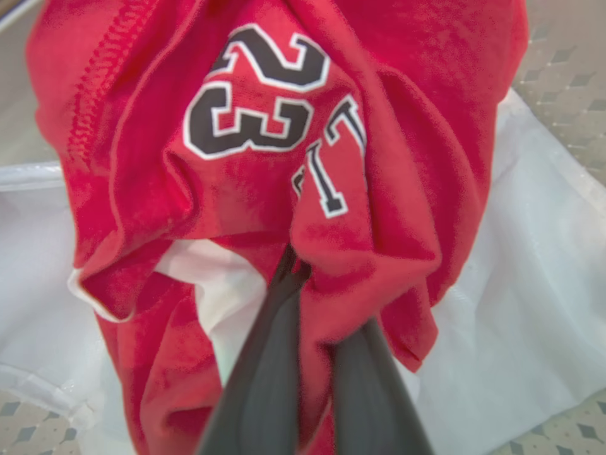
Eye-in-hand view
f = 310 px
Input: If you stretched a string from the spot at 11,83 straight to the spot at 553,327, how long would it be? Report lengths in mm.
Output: 222 millimetres or so.
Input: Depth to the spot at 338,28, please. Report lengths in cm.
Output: It's 7 centimetres away.
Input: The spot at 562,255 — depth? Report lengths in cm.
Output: The depth is 14 centimetres.
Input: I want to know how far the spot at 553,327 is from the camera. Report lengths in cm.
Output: Estimated at 13 centimetres.
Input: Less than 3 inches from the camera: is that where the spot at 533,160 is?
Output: nope
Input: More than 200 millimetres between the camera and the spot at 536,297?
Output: nope
